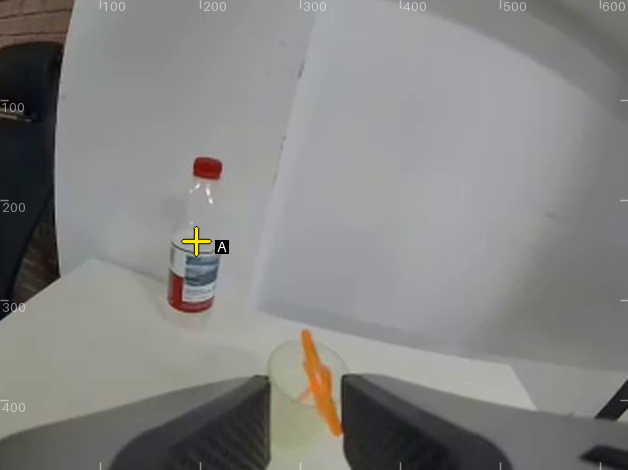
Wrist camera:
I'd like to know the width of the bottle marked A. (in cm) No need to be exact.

5

